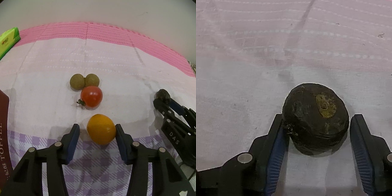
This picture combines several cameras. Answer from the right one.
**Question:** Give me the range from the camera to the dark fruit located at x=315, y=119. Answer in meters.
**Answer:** Roughly 0.101 meters

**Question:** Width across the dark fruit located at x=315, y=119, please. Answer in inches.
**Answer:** Roughly 1.4 inches

